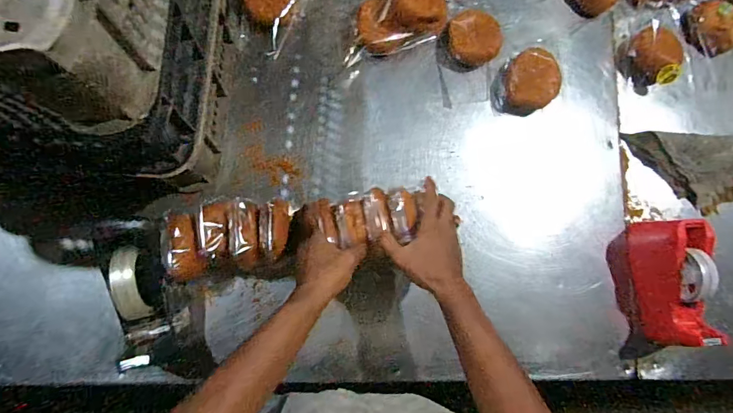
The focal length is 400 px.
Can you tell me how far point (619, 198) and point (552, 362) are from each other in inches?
12.37

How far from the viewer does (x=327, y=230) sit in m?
0.562

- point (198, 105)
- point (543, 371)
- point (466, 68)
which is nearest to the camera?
point (198, 105)

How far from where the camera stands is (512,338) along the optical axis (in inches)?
25.55

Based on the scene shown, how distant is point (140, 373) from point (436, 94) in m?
0.646

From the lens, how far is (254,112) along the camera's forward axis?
0.663 metres

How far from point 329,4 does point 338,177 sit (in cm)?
30.2

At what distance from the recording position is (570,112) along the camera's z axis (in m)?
0.714

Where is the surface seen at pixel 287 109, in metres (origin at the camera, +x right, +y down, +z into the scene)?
(-0.134, -0.164, 0.677)

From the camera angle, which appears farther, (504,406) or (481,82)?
(481,82)

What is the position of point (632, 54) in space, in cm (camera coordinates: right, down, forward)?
(49.9, -28.5, 75.3)

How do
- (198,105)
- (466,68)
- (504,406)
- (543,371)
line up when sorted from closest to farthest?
(504,406) < (198,105) < (543,371) < (466,68)

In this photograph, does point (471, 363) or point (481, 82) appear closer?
point (471, 363)

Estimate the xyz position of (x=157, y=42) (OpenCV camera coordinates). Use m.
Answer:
(-0.198, -0.155, 0.379)

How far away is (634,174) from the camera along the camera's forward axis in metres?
0.727

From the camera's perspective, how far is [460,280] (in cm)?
52.3

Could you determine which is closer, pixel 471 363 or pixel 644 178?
pixel 471 363

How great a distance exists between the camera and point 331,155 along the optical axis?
678 millimetres

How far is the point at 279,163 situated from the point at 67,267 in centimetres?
34.8

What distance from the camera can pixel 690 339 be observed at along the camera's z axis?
612mm

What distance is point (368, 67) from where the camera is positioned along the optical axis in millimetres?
700

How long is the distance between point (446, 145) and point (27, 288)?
68.2 cm

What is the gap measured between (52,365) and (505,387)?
62.9cm
